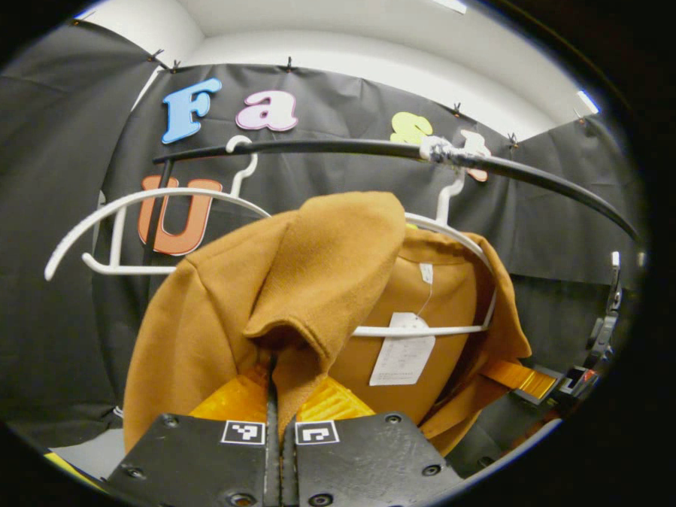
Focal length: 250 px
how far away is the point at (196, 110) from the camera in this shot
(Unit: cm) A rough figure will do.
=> 60
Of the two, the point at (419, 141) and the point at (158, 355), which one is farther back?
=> point at (419, 141)
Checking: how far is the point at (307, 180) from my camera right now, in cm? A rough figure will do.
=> 68
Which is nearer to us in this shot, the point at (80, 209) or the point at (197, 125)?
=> point at (80, 209)
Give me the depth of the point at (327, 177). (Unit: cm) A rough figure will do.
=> 69
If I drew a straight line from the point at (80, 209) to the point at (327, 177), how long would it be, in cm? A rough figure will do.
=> 80
